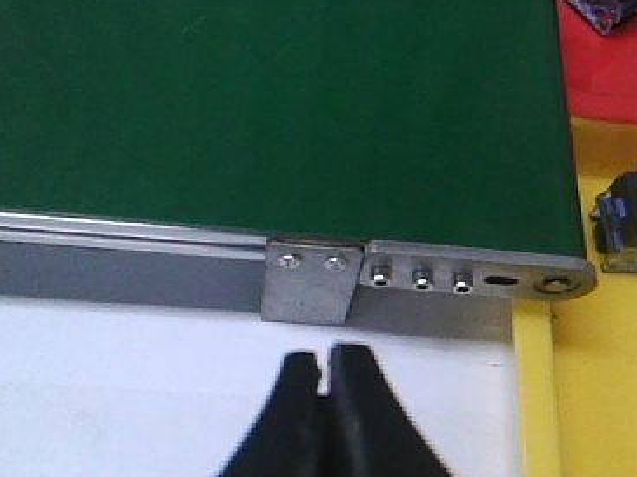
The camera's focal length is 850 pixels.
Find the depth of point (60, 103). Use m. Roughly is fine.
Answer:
0.30
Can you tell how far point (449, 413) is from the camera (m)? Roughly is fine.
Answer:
0.34
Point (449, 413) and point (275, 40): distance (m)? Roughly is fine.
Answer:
0.16
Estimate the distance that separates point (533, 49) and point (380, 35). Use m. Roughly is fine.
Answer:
0.06
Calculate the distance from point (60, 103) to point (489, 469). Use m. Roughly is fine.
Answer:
0.21
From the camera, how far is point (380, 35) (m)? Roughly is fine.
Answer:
0.33
